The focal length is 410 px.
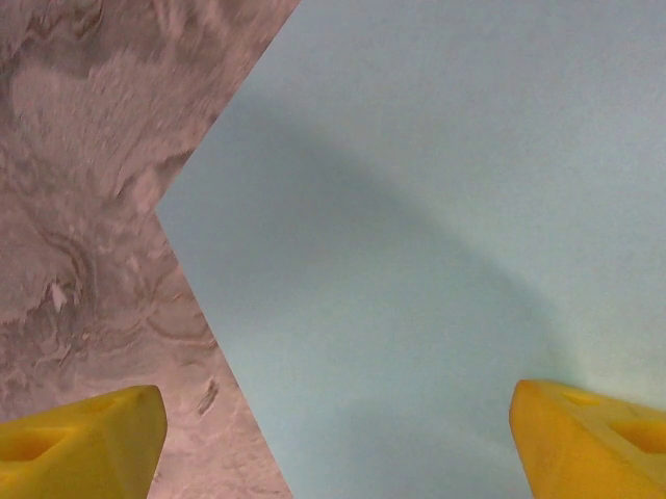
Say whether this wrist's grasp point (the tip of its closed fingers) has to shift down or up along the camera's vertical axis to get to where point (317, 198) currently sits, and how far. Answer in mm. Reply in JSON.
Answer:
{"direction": "up", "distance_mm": 51}

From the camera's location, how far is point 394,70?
9.9cm

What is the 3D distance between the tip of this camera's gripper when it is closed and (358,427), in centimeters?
3.7

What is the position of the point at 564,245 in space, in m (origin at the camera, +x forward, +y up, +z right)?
(0.083, 0.001, 0.047)

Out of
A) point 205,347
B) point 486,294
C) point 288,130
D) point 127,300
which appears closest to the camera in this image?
point 486,294

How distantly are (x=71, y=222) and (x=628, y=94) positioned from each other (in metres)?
0.251

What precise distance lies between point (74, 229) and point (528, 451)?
0.236 metres

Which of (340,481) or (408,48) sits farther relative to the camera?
(340,481)

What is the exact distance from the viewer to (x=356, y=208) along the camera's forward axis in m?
0.111

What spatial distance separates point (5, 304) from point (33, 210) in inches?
4.75

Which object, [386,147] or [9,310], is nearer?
[386,147]

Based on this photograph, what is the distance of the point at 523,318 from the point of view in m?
0.090

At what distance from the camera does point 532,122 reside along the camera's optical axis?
0.083 m

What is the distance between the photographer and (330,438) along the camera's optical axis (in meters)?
0.132

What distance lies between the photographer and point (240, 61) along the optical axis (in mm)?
129

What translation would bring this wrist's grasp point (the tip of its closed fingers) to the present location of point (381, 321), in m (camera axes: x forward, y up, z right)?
(0.020, 0.015, 0.012)

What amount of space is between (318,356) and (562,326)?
71mm

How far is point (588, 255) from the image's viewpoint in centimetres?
8.1

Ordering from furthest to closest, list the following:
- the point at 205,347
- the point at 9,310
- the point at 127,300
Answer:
the point at 9,310 > the point at 127,300 > the point at 205,347

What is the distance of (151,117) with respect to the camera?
16.2cm

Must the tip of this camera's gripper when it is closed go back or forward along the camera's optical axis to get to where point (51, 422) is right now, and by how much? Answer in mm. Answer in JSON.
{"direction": "back", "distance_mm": 19}

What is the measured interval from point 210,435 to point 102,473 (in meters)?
0.113

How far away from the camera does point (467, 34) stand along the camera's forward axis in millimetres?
88

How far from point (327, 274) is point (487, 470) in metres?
0.066

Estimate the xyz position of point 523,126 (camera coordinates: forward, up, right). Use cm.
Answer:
(8.4, 2.6, 3.9)

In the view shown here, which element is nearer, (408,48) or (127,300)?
(408,48)

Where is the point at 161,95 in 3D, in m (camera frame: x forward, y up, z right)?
(0.156, 0.060, -0.067)
